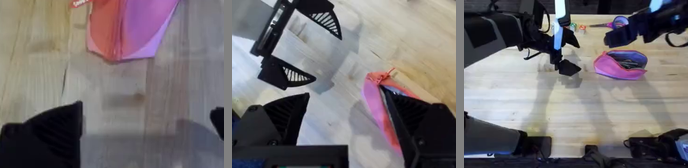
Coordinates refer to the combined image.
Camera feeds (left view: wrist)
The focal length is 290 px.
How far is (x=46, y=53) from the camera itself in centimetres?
33.1

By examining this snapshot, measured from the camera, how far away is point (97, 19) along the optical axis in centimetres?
28.6

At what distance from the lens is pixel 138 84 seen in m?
0.32

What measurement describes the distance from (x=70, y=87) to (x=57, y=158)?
0.609 feet

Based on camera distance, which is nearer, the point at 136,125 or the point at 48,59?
the point at 136,125

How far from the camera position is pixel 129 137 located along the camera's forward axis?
30.0 centimetres

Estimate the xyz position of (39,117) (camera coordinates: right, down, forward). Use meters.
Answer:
(-0.044, 0.020, 0.168)

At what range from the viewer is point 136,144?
0.977ft

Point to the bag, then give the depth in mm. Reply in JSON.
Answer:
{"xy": [143, 2], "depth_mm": 274}

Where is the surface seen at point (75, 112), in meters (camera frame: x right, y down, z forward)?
(-0.023, 0.018, 0.178)

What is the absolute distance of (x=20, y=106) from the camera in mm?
311

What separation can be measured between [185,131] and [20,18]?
233 mm

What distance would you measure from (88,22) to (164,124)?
0.485ft

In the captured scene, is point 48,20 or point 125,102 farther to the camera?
point 48,20

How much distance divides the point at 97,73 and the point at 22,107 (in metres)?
0.09

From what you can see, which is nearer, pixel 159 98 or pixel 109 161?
pixel 109 161

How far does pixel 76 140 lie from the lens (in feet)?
0.52

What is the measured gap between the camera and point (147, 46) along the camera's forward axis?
310 mm
